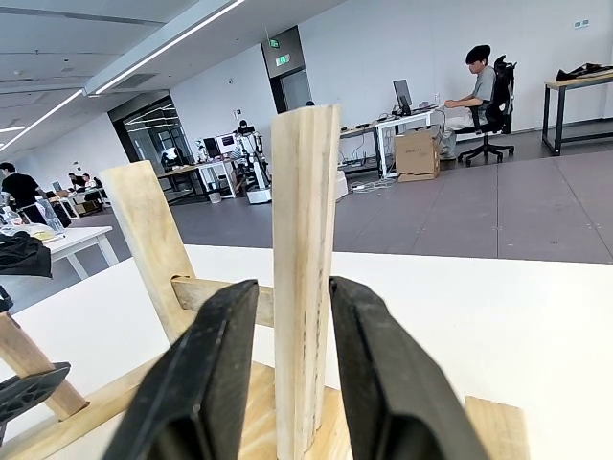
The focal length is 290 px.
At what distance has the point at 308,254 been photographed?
0.385ft

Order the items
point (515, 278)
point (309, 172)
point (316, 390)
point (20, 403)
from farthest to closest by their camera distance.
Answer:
point (515, 278)
point (20, 403)
point (316, 390)
point (309, 172)

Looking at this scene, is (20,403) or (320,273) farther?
(20,403)

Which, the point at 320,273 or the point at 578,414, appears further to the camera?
the point at 578,414

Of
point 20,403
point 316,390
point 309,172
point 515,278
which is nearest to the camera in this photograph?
point 309,172

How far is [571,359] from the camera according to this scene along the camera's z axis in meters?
0.233

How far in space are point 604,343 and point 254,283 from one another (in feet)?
1.013

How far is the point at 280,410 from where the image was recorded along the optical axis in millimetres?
155

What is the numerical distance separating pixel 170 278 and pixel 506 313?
1.041 feet

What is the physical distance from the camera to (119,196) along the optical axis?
19.7 centimetres

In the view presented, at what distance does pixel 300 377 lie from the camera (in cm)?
14.3

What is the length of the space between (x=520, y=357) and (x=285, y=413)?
0.217 m

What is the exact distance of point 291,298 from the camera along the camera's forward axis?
4.88 inches

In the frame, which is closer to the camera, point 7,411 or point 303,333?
point 303,333

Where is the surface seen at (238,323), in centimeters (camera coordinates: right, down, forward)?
(-1.6, 1.8, 7.5)

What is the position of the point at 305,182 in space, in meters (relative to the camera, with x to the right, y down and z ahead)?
(0.001, -0.027, 0.109)

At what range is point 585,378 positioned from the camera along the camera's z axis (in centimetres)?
21.7

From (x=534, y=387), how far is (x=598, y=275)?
0.172 m

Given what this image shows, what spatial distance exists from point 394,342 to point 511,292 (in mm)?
326

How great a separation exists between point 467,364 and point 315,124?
25.1cm

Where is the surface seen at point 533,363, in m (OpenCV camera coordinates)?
(0.193, 0.090, 0.241)

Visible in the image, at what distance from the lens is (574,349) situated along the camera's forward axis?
24.0 centimetres

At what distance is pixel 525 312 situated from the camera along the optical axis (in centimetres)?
28.6
